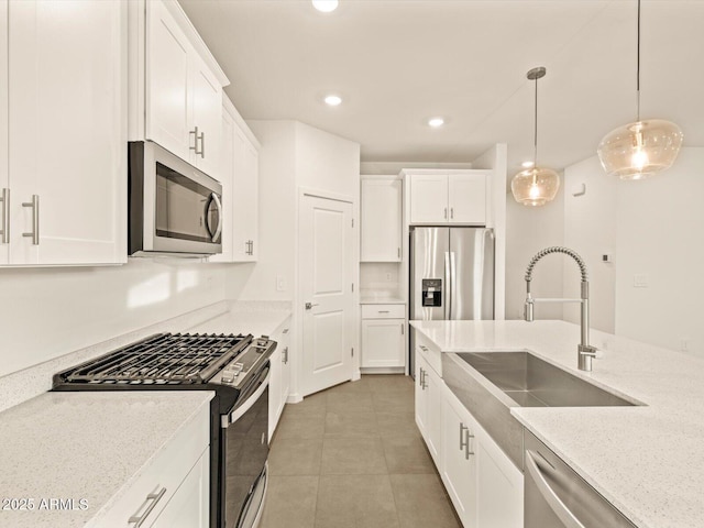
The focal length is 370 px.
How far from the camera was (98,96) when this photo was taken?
1.09 meters

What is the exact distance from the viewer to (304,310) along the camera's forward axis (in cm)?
349

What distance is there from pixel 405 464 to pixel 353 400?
115cm

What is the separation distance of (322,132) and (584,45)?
2289 millimetres

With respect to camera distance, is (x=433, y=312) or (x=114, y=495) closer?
(x=114, y=495)

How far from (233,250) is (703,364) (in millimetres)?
2630

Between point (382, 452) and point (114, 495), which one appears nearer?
point (114, 495)

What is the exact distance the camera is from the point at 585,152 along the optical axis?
4.70 meters

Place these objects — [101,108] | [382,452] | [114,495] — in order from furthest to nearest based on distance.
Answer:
[382,452] → [101,108] → [114,495]

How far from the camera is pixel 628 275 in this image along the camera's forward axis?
4441 millimetres

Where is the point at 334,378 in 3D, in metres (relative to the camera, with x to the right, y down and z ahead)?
(-0.18, 1.20, 3.85)

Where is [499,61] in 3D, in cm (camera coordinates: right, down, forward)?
(99, -136, 247)

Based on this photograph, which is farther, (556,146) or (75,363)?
(556,146)

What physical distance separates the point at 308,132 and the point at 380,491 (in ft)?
10.0

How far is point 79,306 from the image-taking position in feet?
4.62

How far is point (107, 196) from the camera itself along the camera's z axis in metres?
1.13

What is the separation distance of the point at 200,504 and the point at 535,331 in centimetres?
205

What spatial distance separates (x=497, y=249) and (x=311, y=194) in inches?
87.5

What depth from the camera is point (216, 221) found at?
74.5 inches

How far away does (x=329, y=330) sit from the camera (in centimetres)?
378

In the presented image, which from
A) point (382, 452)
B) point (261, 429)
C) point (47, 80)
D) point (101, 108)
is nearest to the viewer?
point (47, 80)

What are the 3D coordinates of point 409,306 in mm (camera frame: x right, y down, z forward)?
(670, 491, 4270)

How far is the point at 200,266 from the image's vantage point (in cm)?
277
